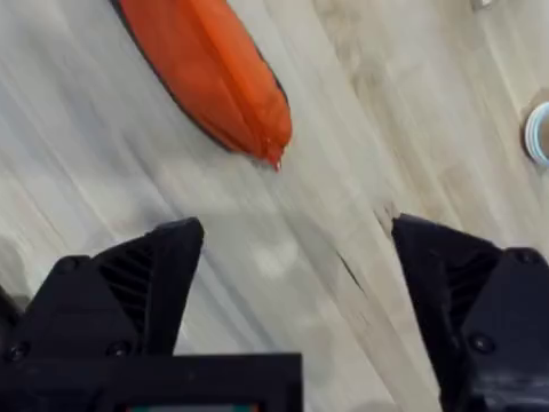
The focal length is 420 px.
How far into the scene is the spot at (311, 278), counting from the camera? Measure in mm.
Looks like 450 mm.
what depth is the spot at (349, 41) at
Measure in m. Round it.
Around 0.43 m.
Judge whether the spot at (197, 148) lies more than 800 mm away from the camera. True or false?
False.
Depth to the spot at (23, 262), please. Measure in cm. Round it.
Looks like 38 cm.
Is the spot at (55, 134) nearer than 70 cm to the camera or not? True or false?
True.
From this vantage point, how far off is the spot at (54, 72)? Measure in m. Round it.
The spot at (54, 72) sits about 0.37 m away.
